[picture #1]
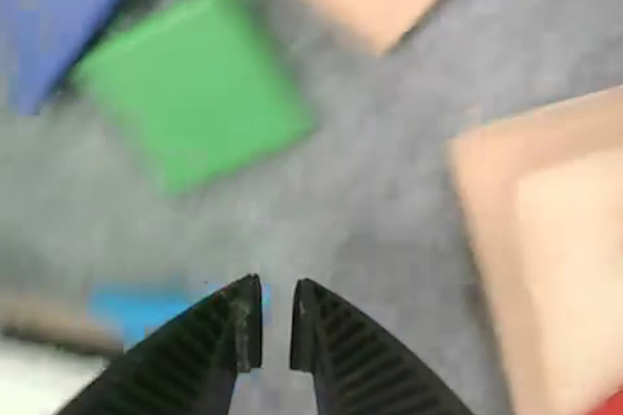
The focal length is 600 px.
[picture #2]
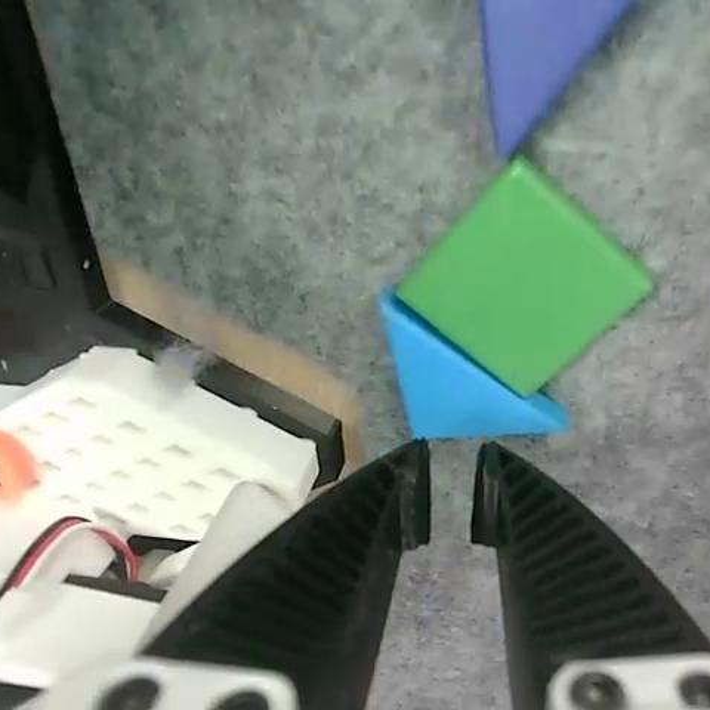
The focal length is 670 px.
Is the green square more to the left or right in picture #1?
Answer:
Left
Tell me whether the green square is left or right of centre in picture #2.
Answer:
Right
